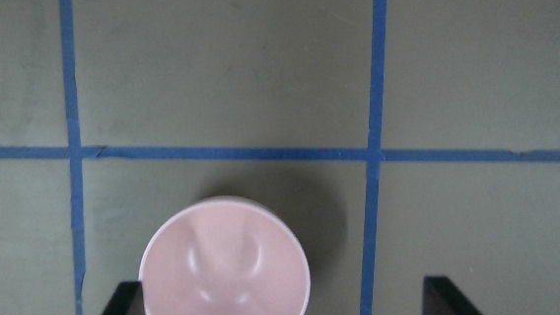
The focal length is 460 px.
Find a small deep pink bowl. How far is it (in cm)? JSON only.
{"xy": [226, 275], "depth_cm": 36.8}
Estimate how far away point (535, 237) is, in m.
0.361
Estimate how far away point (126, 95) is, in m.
0.353
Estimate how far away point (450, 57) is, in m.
0.341
